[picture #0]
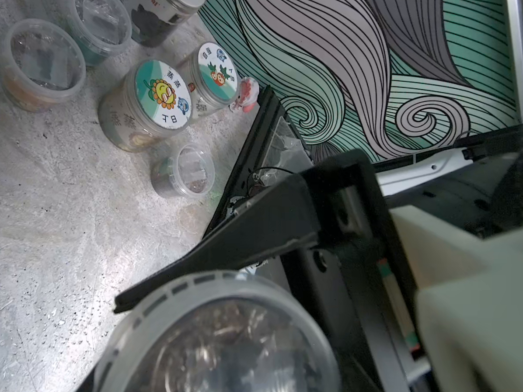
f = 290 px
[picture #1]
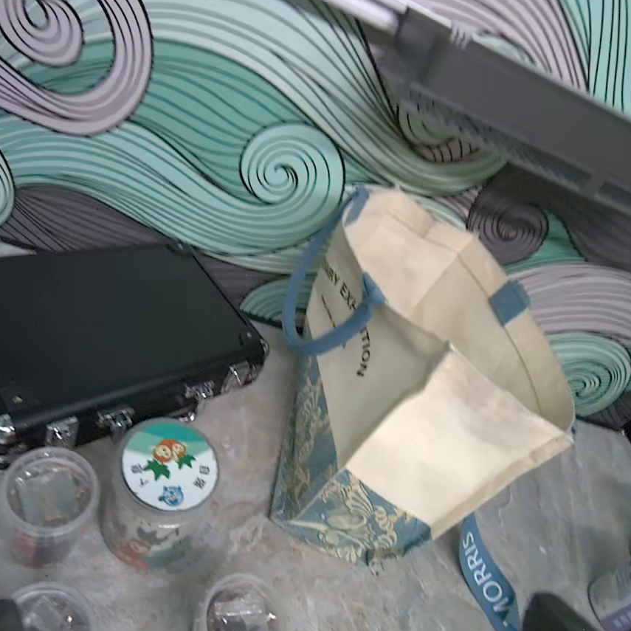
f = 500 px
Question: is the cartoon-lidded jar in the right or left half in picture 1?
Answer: left

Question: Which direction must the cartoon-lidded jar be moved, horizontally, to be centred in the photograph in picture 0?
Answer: right

